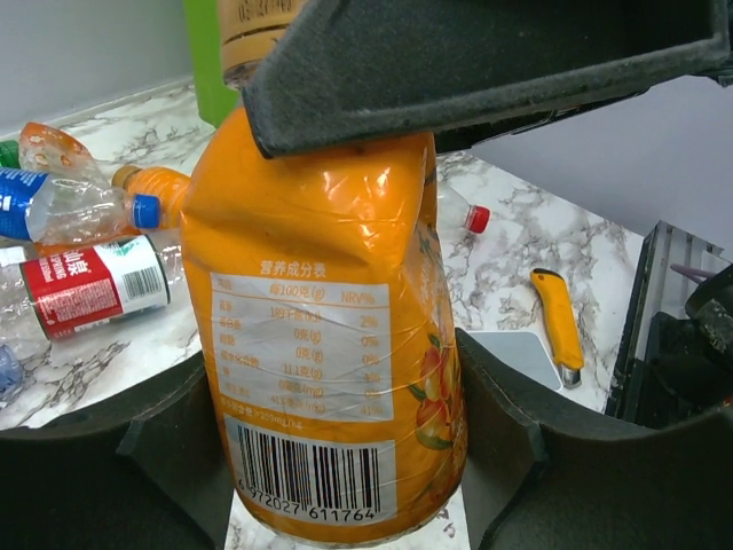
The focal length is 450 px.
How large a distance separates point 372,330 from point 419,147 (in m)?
0.035

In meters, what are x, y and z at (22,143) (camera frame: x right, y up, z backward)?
(-0.337, 0.132, -0.430)

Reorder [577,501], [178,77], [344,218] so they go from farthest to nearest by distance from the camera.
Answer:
[178,77]
[344,218]
[577,501]

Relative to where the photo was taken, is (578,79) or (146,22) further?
(146,22)

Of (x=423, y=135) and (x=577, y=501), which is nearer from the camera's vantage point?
(x=577, y=501)

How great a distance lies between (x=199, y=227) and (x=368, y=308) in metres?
0.039

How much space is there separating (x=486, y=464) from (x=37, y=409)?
35.4 cm

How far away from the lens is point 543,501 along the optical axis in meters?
0.064

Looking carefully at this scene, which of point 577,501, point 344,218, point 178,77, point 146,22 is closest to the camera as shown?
point 577,501

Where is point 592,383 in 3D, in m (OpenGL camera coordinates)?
(0.219, -0.101, -0.440)

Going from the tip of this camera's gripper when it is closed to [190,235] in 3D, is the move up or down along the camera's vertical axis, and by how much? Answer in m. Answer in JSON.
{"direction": "up", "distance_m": 0.028}

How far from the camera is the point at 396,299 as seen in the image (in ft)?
0.269

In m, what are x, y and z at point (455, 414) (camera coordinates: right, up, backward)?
(0.019, -0.030, -0.102)

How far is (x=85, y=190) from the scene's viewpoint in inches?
15.61

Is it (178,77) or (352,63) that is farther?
(178,77)

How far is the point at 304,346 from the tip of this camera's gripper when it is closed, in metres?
0.065

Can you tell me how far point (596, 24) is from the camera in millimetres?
81

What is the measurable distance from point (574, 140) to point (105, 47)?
26.20 inches

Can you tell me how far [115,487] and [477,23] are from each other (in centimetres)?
9.3

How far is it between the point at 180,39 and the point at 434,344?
75.4cm

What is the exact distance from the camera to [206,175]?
0.088 m

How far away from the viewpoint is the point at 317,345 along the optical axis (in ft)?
0.276

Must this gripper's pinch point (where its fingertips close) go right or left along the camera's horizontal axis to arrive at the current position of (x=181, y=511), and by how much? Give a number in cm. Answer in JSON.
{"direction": "left", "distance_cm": 3.1}

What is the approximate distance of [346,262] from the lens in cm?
8.0

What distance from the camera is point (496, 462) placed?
8.6 cm

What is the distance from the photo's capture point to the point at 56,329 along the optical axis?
1.082ft

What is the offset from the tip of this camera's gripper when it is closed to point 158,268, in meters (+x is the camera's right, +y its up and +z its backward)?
(-0.165, 0.028, -0.214)
